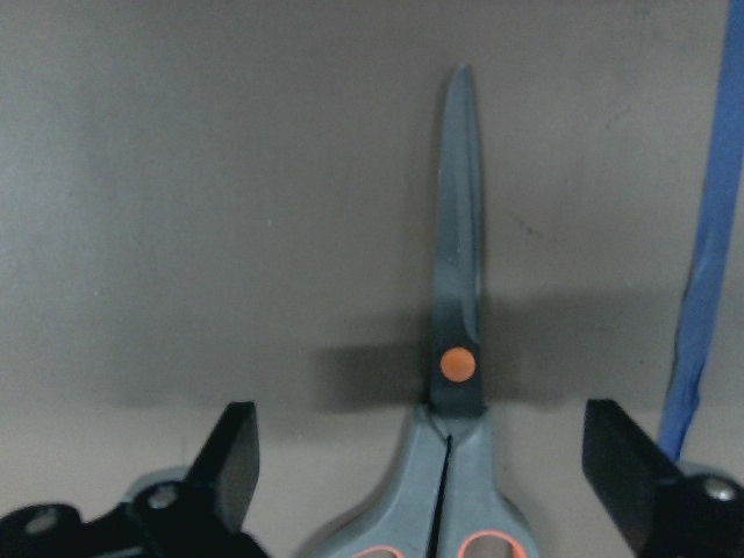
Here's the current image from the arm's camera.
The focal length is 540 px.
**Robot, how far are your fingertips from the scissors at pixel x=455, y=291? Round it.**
0.04 m.

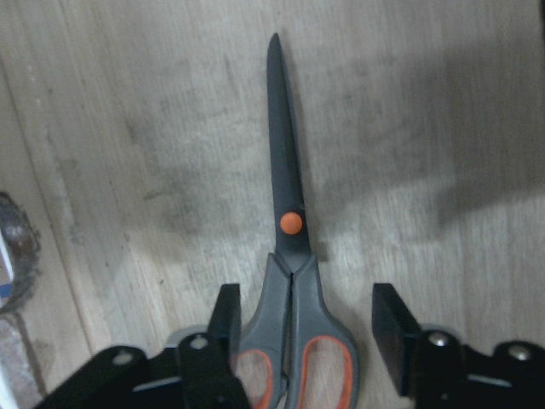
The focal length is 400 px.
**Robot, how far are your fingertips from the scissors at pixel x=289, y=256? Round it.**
0.03 m.

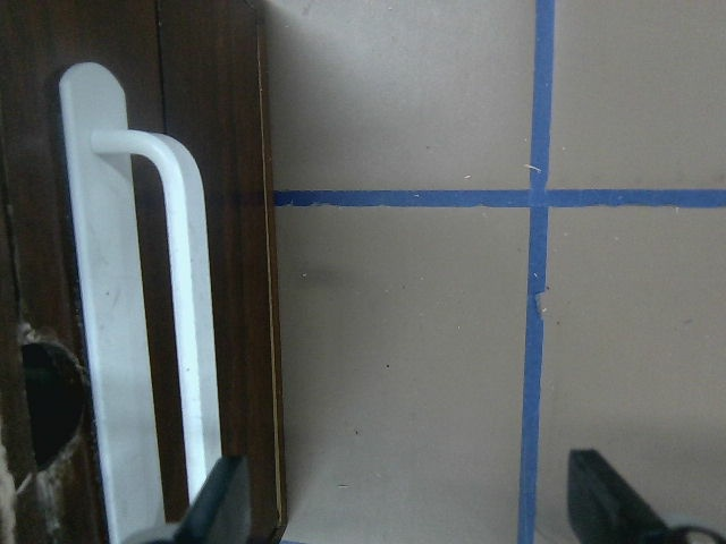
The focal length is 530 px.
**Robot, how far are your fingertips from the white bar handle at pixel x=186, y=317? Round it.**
0.08 m.

